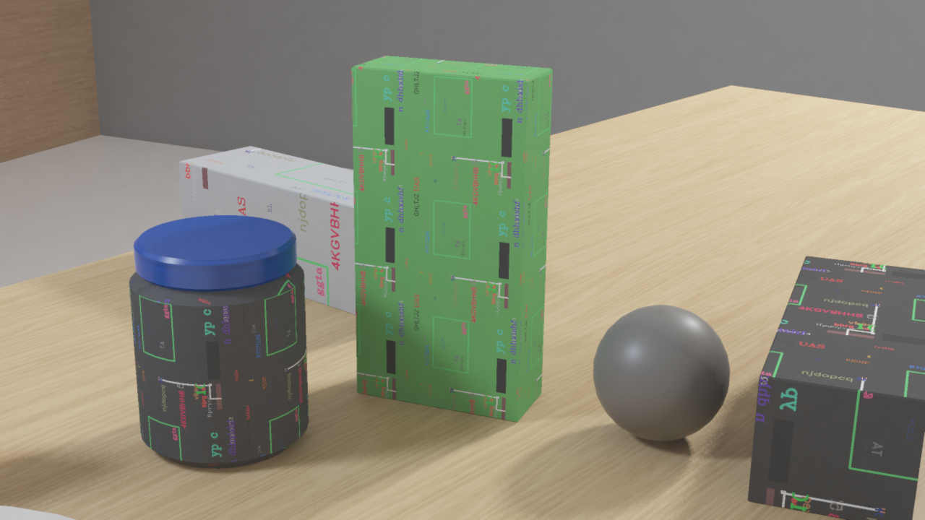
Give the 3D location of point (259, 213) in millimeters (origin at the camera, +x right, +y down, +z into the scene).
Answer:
(-133, -31, 814)

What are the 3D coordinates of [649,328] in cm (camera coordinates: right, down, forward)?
(8.9, 3.2, 59.0)

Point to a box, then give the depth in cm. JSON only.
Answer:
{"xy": [451, 232], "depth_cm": 61.5}

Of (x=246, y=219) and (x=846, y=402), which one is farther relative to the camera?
(x=246, y=219)

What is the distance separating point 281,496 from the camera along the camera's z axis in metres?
0.559

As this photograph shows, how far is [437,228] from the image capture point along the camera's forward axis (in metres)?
0.618

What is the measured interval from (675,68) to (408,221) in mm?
3402

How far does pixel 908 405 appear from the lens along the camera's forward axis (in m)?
0.520

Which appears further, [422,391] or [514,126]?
[422,391]

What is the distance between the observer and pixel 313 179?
0.815 meters

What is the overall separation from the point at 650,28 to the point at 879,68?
27.70 inches

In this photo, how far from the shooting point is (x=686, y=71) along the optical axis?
388.7 centimetres

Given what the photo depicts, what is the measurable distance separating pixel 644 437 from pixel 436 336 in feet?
0.384

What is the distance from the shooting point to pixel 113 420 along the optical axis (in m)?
0.630

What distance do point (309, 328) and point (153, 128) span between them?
4.321m

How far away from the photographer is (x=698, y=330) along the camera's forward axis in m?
0.592

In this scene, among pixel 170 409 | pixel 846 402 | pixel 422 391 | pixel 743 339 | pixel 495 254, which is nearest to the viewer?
pixel 846 402

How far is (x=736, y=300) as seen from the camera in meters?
0.811
